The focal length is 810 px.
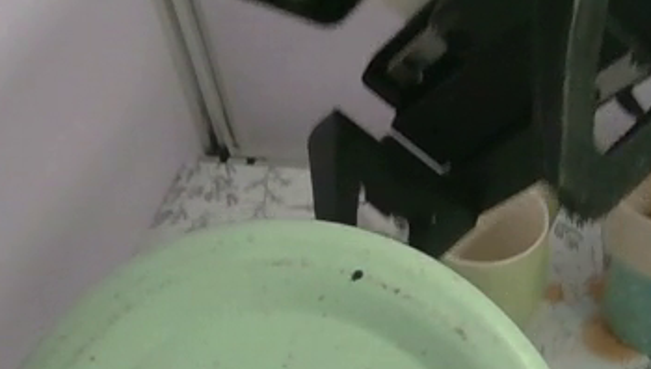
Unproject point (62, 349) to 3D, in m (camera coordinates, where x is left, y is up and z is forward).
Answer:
(0.026, -0.016, 0.077)

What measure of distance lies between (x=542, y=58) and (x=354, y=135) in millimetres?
105

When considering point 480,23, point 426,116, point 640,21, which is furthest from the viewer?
point 426,116

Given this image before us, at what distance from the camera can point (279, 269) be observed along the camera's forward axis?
0.261 feet

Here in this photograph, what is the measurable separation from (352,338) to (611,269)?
490mm

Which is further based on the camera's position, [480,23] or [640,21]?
[480,23]

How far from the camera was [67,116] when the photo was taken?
0.600 m

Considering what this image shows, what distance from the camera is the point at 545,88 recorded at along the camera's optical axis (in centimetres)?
17.8

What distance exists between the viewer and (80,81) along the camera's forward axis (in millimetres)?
613

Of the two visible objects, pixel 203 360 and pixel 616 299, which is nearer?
pixel 203 360

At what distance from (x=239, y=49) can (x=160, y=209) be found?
16.7 cm

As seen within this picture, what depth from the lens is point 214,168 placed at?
77.7cm

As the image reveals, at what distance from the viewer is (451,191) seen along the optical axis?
0.945 feet

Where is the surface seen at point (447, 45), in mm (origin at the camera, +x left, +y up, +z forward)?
(-37, 42, 249)

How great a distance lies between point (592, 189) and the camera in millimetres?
171

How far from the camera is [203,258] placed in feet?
0.261

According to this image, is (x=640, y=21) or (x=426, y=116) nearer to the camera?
(x=640, y=21)

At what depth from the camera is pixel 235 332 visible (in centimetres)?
7.8

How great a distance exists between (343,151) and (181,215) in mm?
481

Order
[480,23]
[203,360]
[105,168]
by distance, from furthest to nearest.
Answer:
[105,168] → [480,23] → [203,360]

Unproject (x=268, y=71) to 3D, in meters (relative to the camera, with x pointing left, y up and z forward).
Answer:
(0.055, 0.107, 0.765)
